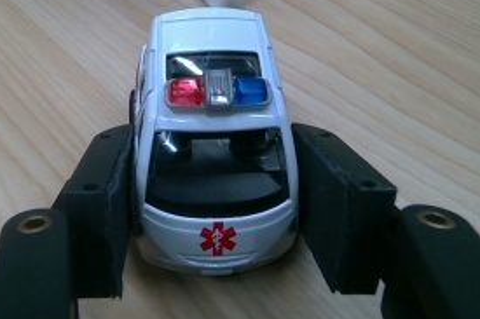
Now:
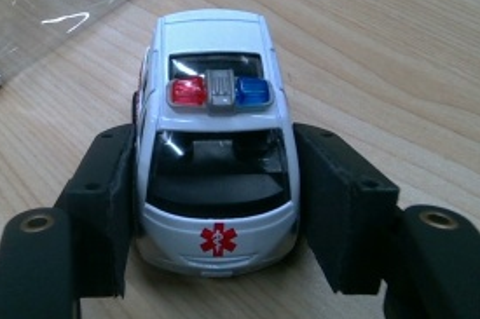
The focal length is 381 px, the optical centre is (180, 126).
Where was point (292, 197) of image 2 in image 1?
on the gripper
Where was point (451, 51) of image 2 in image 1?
out of view
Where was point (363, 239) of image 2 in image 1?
on the gripper
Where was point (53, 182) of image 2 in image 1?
hidden
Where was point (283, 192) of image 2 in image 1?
on the gripper
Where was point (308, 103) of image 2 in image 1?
[415, 129]
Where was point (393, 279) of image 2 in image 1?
on the gripper
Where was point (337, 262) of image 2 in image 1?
on the gripper
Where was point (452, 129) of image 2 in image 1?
out of view
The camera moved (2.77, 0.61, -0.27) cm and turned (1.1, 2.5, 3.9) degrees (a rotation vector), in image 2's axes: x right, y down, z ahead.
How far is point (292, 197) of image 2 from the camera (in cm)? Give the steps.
In image 1: it moves with the camera, so can't triangulate
Depth by eye ≈ 7.9 cm
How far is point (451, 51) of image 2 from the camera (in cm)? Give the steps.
In image 1: out of view, so can't triangulate
Depth by eye ≈ 14.1 cm
